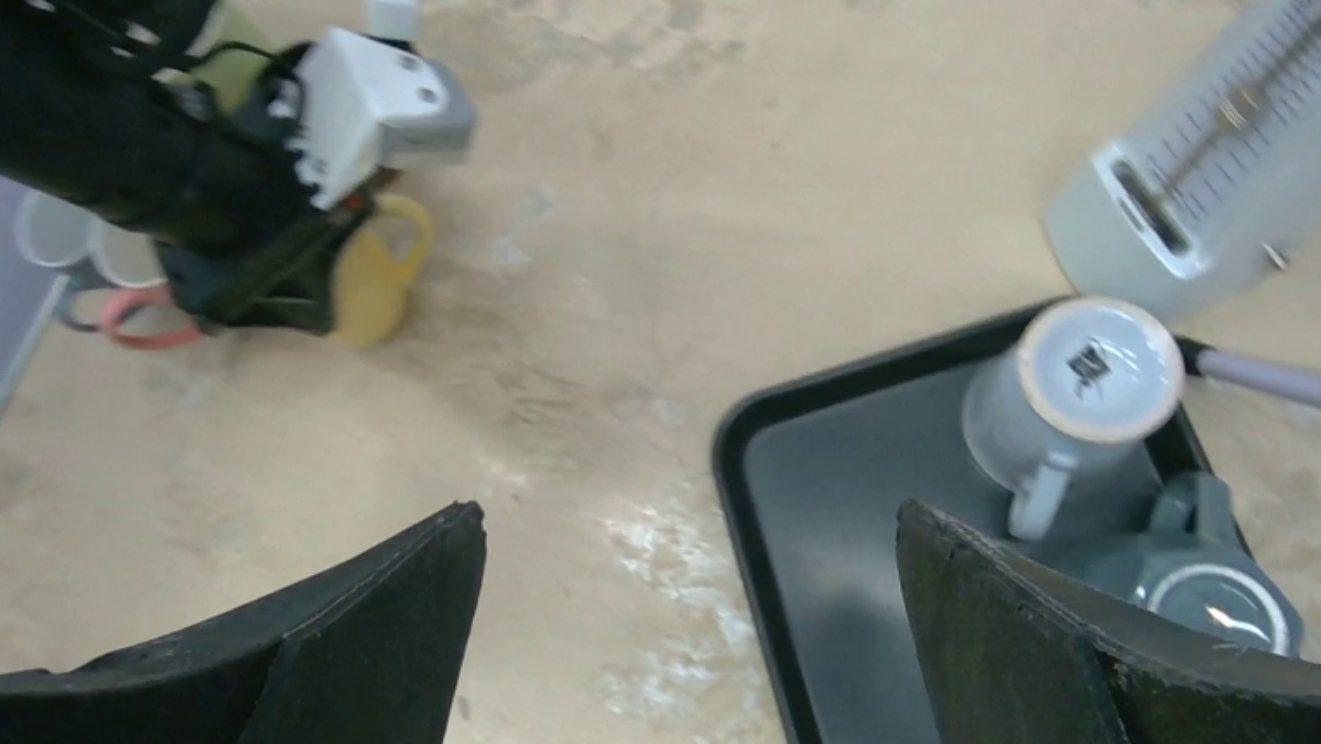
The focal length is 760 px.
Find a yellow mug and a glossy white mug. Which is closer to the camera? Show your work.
Yellow mug: pixel (372, 277), depth ≈ 45.3 cm
Glossy white mug: pixel (1075, 395), depth ≈ 32.7 cm
Comparison: 32.7 < 45.3
Answer: glossy white mug
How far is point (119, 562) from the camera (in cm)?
50.8
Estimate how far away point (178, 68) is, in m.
0.275
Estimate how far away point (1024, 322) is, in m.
0.418
